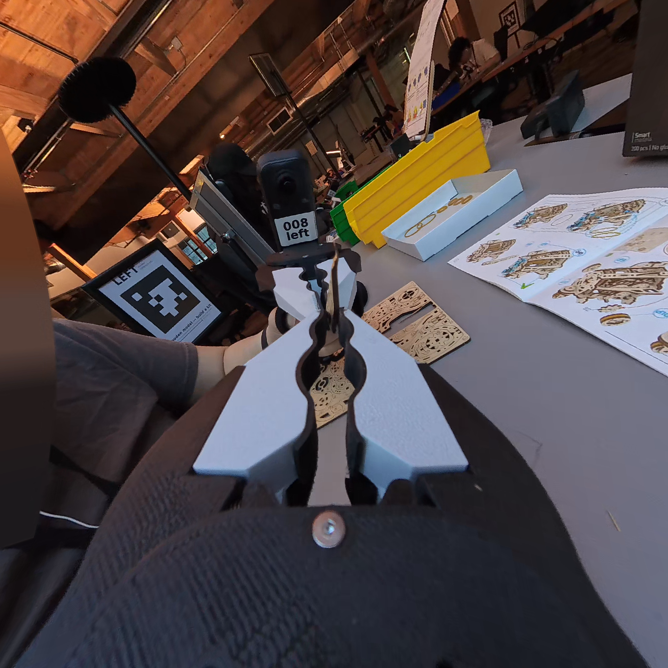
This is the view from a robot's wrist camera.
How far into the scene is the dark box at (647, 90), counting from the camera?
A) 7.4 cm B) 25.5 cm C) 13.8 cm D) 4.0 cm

B

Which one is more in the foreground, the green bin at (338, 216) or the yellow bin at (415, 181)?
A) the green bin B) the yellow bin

B

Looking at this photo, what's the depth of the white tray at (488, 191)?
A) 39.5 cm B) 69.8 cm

A

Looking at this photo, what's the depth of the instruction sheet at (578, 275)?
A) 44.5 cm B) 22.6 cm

B

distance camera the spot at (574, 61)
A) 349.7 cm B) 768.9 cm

A

